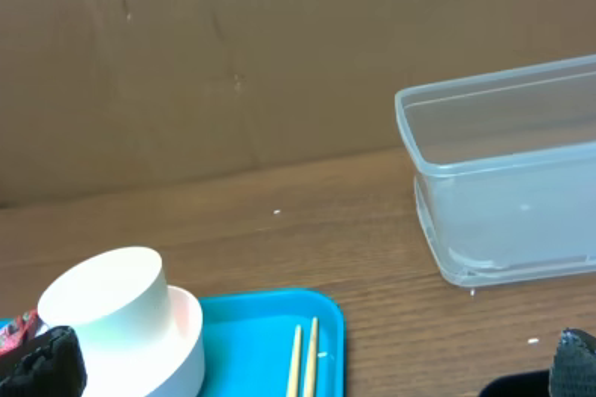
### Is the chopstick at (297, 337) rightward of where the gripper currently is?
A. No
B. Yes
A.

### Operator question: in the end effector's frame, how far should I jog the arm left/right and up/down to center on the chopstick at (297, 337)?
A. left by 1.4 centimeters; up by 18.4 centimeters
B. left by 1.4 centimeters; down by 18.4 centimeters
B.

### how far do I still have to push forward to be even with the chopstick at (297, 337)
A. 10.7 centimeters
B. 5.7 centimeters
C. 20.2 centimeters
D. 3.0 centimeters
C.

